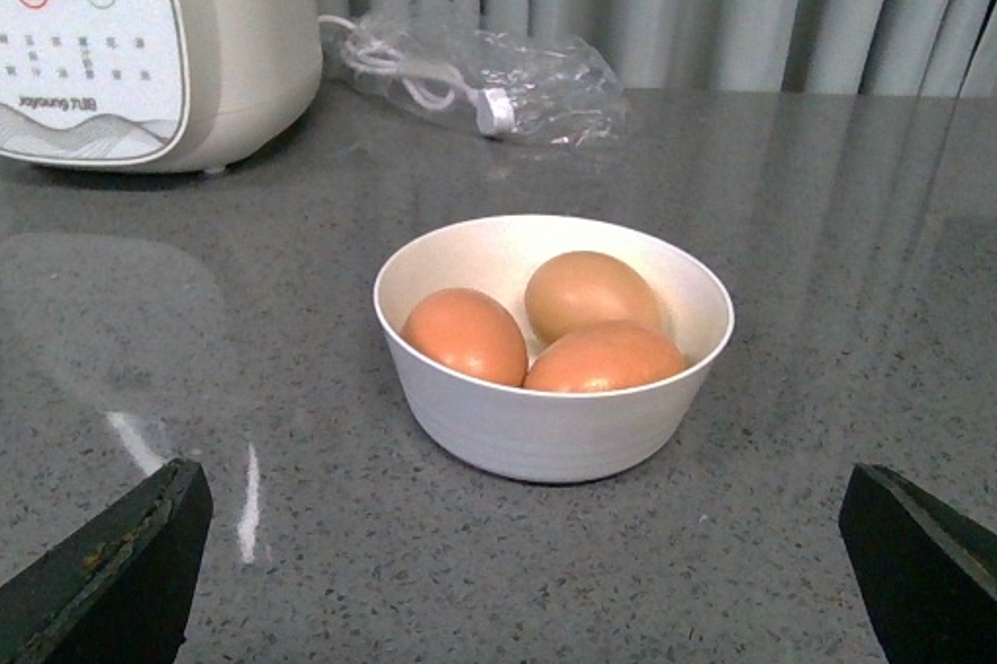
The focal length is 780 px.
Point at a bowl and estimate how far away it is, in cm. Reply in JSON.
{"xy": [514, 431], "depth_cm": 22.9}
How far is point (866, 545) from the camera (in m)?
0.10
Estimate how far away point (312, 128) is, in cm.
57.0
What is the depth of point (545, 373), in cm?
24.3
